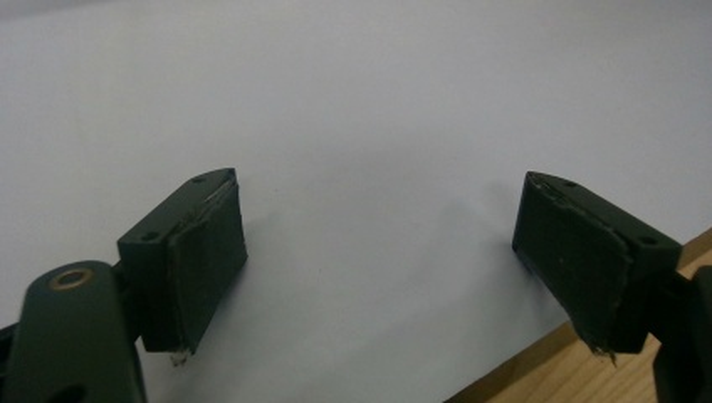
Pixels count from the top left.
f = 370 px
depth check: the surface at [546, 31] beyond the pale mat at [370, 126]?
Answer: yes
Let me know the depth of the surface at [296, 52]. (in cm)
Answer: By my estimate, the surface at [296, 52] is 15.6 cm from the camera.
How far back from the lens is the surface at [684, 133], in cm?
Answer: From where the picture was taken, the surface at [684, 133] is about 13.4 cm away.
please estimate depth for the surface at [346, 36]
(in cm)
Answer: The surface at [346, 36] lies at roughly 16.4 cm from the camera.
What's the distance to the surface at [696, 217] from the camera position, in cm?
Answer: The estimated depth of the surface at [696, 217] from the camera is 11.4 cm.
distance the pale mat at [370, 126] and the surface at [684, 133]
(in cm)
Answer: Measured in 3D, the distance from the pale mat at [370, 126] to the surface at [684, 133] is 11.6 cm.
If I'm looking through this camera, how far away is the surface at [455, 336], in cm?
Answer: By my estimate, the surface at [455, 336] is 9.2 cm from the camera.
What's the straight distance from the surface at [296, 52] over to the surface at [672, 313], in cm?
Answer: The surface at [296, 52] and the surface at [672, 313] are 14.9 cm apart.
